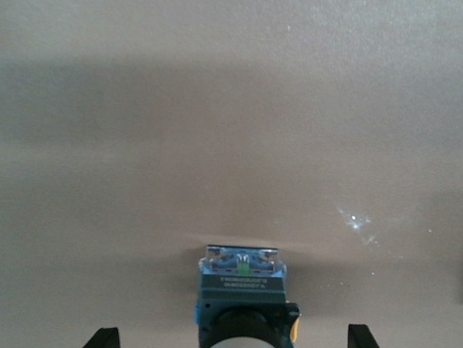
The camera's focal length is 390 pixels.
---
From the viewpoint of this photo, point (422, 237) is 172 mm away.
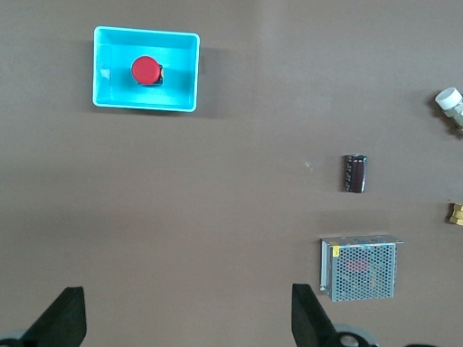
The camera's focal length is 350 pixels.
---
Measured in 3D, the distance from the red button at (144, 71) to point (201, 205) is 237 mm.
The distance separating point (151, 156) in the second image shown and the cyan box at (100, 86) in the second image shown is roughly 134 mm.
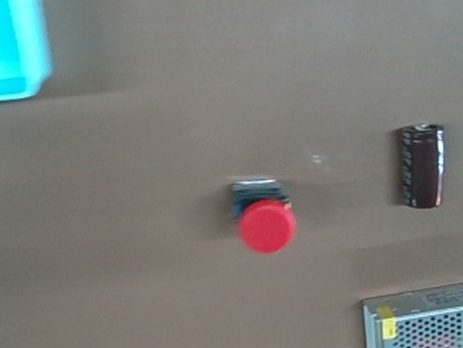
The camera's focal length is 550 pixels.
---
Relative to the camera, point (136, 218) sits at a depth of 448 mm.
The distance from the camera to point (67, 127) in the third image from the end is 159 mm.
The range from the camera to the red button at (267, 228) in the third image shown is 380 mm.
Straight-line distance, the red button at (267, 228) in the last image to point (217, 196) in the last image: 80 mm.
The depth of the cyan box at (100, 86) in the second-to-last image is 494 mm.
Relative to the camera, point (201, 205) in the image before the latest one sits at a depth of 587 mm.
